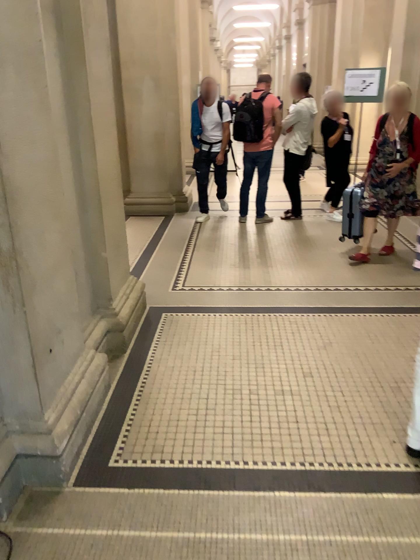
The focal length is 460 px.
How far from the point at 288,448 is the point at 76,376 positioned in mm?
1029

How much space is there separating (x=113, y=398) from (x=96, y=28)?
1998mm

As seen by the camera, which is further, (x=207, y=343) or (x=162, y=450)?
(x=207, y=343)

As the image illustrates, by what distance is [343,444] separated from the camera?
2.10 meters

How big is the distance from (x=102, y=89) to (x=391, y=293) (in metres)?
2.60

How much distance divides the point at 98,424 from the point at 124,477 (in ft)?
1.28

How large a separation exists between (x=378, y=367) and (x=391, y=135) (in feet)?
7.70

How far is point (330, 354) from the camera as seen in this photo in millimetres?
2850

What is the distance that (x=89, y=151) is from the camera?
2.59m

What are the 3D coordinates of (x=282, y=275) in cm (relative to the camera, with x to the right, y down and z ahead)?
(63, -2, 412)

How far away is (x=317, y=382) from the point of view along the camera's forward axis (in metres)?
2.56

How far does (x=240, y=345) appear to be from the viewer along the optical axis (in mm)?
2979

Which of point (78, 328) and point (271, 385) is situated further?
point (271, 385)

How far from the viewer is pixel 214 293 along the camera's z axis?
149 inches

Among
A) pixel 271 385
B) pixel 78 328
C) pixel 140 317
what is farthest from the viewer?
pixel 140 317

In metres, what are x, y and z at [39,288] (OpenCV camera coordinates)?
(-0.67, 0.04, 1.83)

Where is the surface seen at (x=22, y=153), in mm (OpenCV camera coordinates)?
(-674, -447, 1659)

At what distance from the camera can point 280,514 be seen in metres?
1.75

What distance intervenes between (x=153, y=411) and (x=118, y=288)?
104 centimetres

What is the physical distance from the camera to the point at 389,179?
168 inches

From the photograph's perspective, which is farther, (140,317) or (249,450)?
(140,317)

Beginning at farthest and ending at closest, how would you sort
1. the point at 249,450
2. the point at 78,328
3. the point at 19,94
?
1. the point at 78,328
2. the point at 249,450
3. the point at 19,94

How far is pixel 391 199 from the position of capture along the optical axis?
14.2ft
